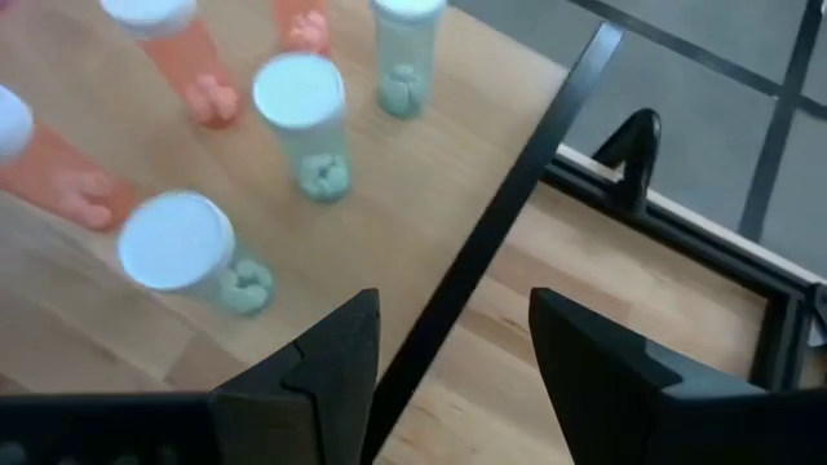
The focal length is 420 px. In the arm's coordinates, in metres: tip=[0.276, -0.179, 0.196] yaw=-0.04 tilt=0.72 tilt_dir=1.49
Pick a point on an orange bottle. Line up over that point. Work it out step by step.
Orange bottle: at (162, 23)
Where the gripper would land: (445, 327)
Error right in the image: about -0.094 m
Error up in the image: about 0.086 m
Image right, in the arm's axes = (cos(yaw), sin(yaw)) = (cos(-0.04), sin(-0.04)) = (0.999, -0.040)
Image up, in the arm's axes = (-sin(yaw), cos(yaw)) = (0.040, 0.999)
Move = error right * image right + error up * image up = -0.094 * (0.999, -0.040) + 0.086 * (0.040, 0.999) = (-0.090, 0.090) m
New position = tip + move = (0.276, -0.179) + (-0.090, 0.090) = (0.186, -0.089) m
Distance to move = sqrt((-0.090)^2 + 0.090^2) = 0.127 m
Lined up to begin with (within 0.02 m)? 0.127 >= 0.02, so no
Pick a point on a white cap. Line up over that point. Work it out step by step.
White cap: at (176, 240)
Where the gripper would land: (445, 327)
Error right in the image: about -0.074 m
Error up in the image: about 0.014 m
Image right, in the arm's axes = (cos(yaw), sin(yaw)) = (cos(-0.04), sin(-0.04)) = (0.999, -0.040)
Image up, in the arm's axes = (-sin(yaw), cos(yaw)) = (0.040, 0.999)
Move = error right * image right + error up * image up = -0.074 * (0.999, -0.040) + 0.014 * (0.040, 0.999) = (-0.073, 0.017) m
New position = tip + move = (0.276, -0.179) + (-0.073, 0.017) = (0.203, -0.162) m
Distance to move = sqrt((-0.073)^2 + 0.017^2) = 0.075 m
Lined up to begin with (within 0.02 m)? 0.075 >= 0.02, so no
